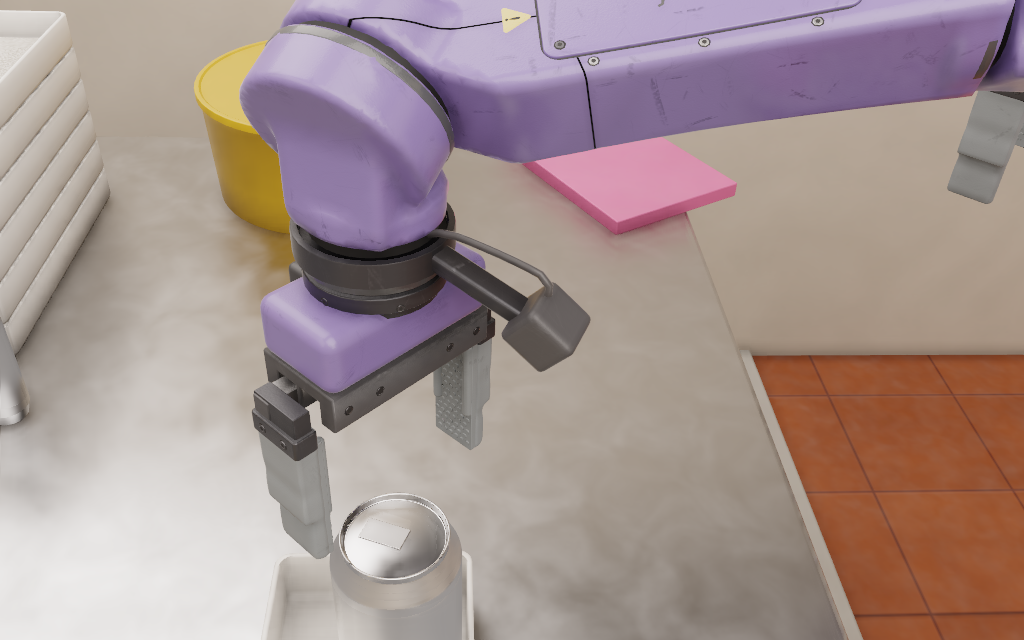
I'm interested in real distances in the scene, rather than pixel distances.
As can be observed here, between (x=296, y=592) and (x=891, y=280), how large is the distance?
1892mm

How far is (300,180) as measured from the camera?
1.199ft

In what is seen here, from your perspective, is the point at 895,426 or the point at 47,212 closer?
the point at 47,212

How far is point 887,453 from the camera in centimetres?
206.7

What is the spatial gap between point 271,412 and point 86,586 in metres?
0.344

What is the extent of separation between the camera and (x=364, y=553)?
48.4 centimetres

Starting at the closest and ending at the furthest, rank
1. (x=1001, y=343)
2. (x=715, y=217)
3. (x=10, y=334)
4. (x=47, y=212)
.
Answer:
1. (x=10, y=334)
2. (x=47, y=212)
3. (x=715, y=217)
4. (x=1001, y=343)

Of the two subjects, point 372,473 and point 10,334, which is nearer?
point 372,473

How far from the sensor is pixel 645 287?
966 millimetres

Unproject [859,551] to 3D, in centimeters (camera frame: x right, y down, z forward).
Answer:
(68.0, 45.3, 184.7)

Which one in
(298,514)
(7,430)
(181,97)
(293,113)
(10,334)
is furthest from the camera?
(181,97)

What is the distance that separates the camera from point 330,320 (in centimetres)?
38.9

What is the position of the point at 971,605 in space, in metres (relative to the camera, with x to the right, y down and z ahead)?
(0.853, 0.530, 1.754)

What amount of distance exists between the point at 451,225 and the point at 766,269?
1875mm

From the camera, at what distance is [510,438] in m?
0.785

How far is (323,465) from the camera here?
1.396 ft

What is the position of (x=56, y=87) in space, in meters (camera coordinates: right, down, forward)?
(-0.447, -0.228, 0.926)

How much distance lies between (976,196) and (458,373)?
1.206 ft

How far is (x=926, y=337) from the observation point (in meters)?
2.316

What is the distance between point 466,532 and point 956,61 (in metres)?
0.488

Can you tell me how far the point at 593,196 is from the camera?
1.076m

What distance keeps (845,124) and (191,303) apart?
1.495 metres

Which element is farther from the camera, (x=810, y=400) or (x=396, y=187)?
(x=810, y=400)
